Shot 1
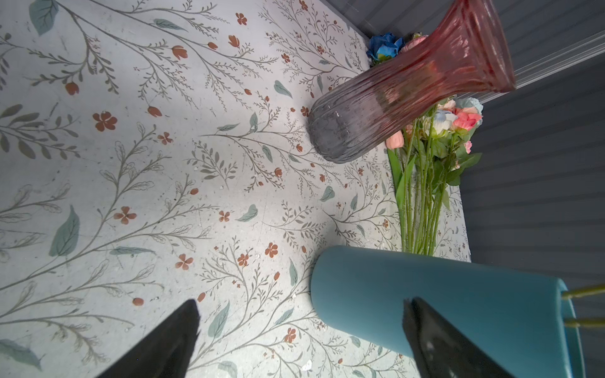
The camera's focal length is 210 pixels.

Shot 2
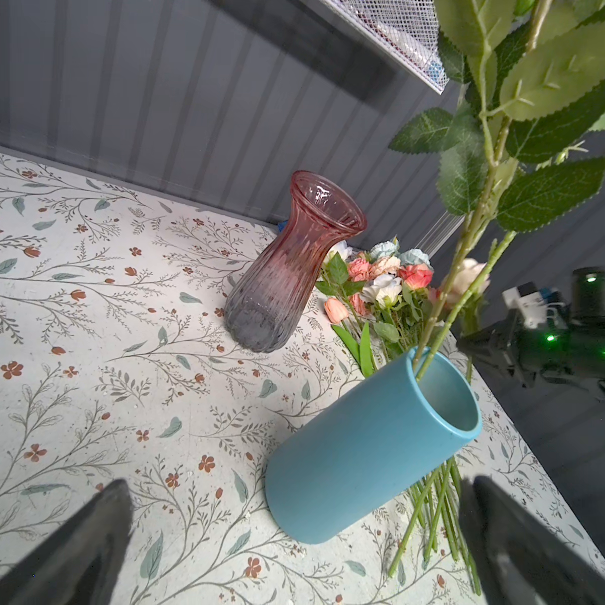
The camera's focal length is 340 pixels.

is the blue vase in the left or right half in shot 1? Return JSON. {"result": "right"}
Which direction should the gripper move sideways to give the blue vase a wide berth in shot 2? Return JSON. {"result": "left"}
